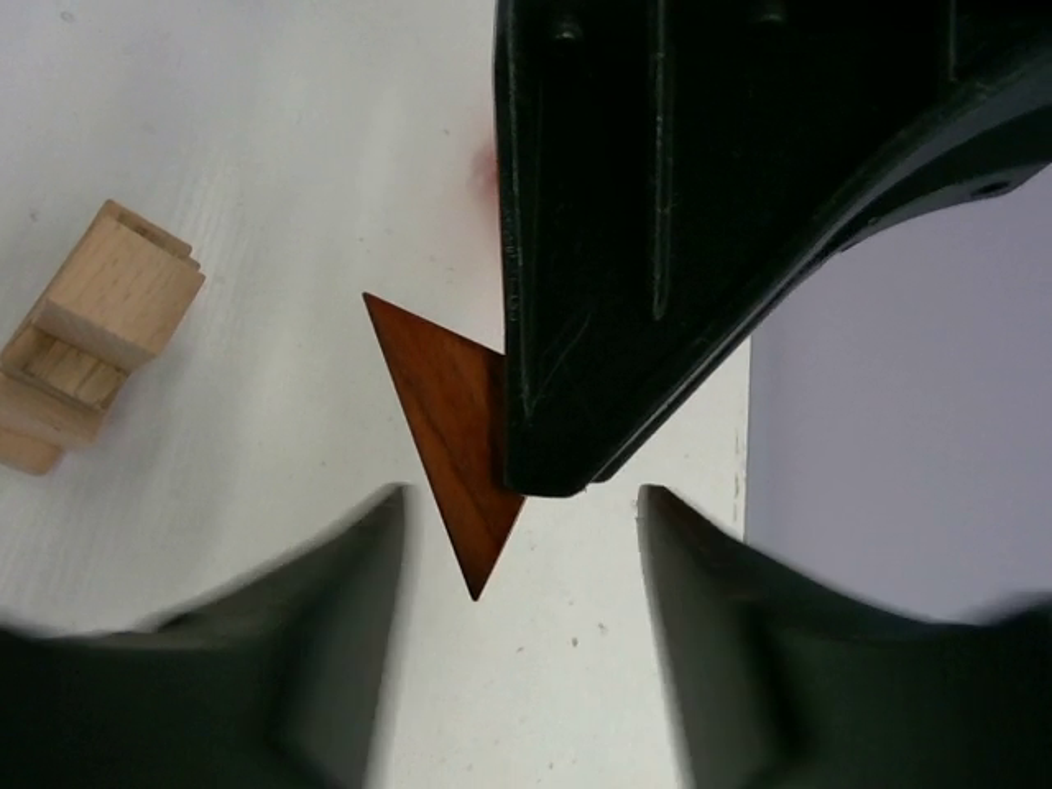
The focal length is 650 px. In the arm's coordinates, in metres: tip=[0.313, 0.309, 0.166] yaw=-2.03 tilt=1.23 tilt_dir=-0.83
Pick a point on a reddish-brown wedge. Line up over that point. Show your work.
Reddish-brown wedge: at (447, 378)
Going straight down, the gripper lands at: (229, 504)
Offset right in the picture ≈ -0.035 m, ignoring height (the point only appears right of the landing spot because of the viewpoint)
Offset up in the picture ≈ 0.017 m
Picture right, in the arm's axes = (cos(yaw), sin(yaw)) = (cos(-2.03), sin(-2.03)) = (-0.443, -0.896)
Picture up, in the arm's axes = (-sin(yaw), cos(yaw)) = (0.896, -0.443)
Move = offset right · picture right + offset up · picture up = -0.035 · (-0.443, -0.896) + 0.017 · (0.896, -0.443) = (0.031, 0.024) m
Goal = tip + move = (0.313, 0.309) + (0.031, 0.024) = (0.344, 0.333) m
Distance to move = √(0.031² + 0.024²) = 0.039 m
Lined up before moving (within 0.02 m)? 0.039 ≥ 0.02, so no
